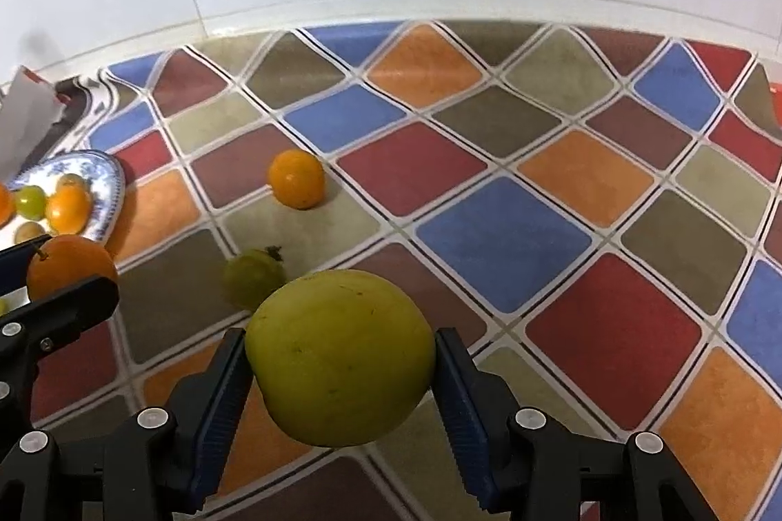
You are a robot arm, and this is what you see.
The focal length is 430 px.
the big yellow-green fruit seen at (340, 349) observed depth = 0.092 m
required jaw opening for the big yellow-green fruit seen at (340, 349) = 0.045 m
the blue-and-white plate seen at (94, 166) depth value = 0.298 m
